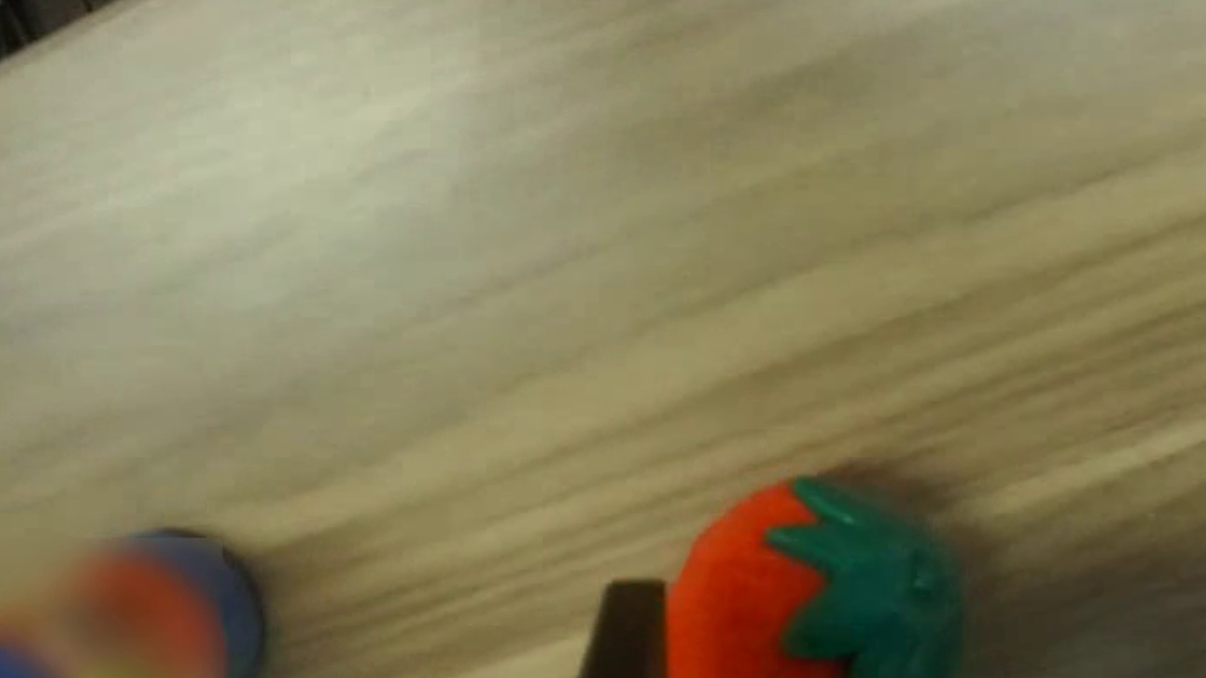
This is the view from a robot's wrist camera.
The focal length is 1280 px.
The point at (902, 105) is 0.0cm above the table.
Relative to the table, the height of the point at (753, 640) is 2.8cm.
